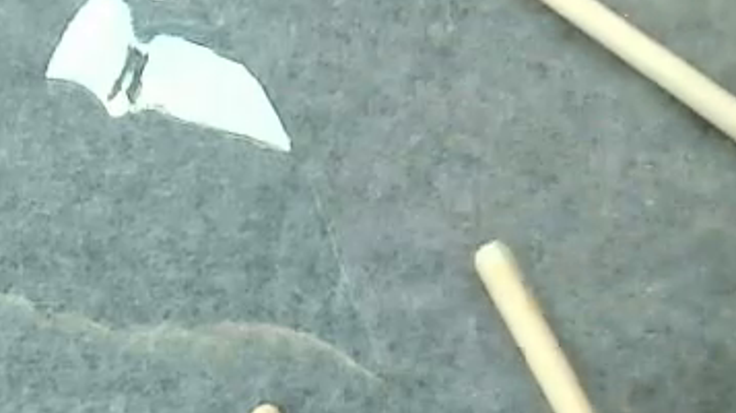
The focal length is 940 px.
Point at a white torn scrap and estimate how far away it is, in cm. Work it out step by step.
Pixel: (170, 77)
Opposite edges: (66, 29), (284, 149)
Size in the image = √((284 - 66)² + (149 - 29)²) = 249 px
Physical size ≈ 4.8 cm
Depth = focal length · physical size / size in the image = 940 · 4.8 / 249 = 18.1 cm
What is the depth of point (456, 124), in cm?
16.3
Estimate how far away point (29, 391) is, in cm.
16.2
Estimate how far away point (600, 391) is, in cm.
15.1
